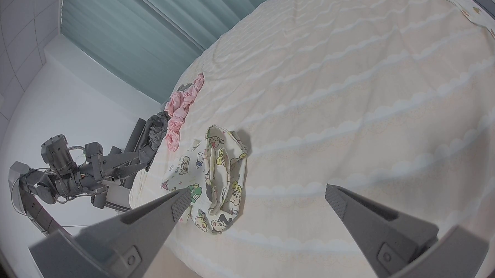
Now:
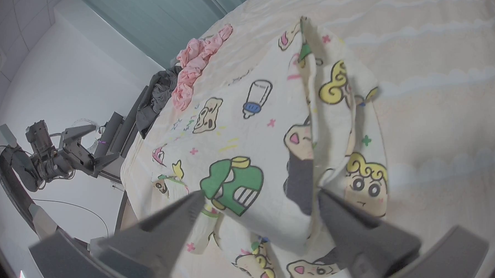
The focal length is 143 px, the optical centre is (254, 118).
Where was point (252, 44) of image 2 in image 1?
[211, 107]
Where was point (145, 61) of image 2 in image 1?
[136, 95]
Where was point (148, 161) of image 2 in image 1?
[156, 189]
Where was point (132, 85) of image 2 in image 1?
[126, 119]
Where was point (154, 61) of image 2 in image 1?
[144, 94]
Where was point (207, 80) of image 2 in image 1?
[187, 129]
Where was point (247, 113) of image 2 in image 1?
[198, 166]
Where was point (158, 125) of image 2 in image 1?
[157, 161]
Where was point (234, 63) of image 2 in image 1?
[201, 121]
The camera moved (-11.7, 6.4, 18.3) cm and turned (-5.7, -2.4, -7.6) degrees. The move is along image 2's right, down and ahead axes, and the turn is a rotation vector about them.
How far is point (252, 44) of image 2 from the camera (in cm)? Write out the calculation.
Same point in image 1: (211, 107)
Lens distortion: too large to triangulate
Estimated depth ≈ 31.4 cm
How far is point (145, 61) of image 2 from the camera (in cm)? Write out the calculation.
Same point in image 1: (136, 95)
Lens distortion: too large to triangulate
Estimated depth ≈ 198.8 cm
